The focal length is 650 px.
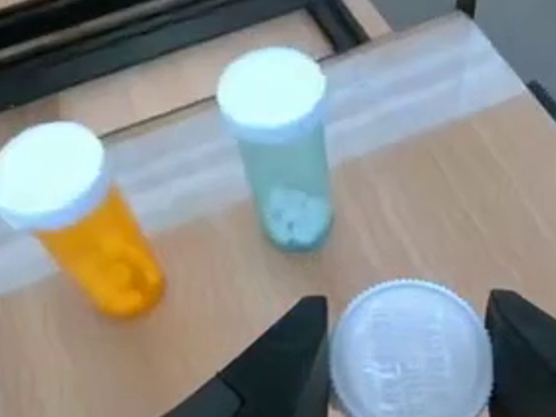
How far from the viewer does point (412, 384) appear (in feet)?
0.297

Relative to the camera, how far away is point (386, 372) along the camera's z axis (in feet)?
0.301

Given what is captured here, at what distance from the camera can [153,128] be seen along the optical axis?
23.5 centimetres

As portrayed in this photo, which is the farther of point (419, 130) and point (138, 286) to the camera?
point (419, 130)

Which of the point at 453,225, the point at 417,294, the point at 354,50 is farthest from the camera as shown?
the point at 354,50

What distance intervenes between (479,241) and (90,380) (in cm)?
12.1

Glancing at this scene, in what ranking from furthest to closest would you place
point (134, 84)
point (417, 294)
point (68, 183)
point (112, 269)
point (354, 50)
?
point (134, 84)
point (354, 50)
point (112, 269)
point (68, 183)
point (417, 294)

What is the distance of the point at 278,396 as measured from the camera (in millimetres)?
72

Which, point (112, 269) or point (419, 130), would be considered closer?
point (112, 269)

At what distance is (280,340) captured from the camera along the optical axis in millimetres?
86

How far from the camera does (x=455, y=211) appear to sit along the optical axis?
201mm

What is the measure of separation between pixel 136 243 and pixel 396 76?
0.117 metres

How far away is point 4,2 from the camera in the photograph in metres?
0.529

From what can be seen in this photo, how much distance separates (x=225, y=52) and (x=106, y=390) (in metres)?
0.329

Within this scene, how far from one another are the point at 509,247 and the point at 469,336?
10.7 centimetres

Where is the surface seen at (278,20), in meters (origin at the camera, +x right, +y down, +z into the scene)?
(0.002, -0.140, 0.481)

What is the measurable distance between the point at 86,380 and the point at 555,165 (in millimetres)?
160

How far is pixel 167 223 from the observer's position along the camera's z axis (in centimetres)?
21.2

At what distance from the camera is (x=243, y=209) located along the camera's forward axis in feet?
0.694

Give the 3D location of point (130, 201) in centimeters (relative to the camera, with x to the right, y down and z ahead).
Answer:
(-4.8, -0.2, 21.9)

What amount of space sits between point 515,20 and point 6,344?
1.780 metres

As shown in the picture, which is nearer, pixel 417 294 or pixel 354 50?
pixel 417 294

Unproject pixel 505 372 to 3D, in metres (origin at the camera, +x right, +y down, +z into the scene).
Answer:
(0.033, 0.024, 0.089)
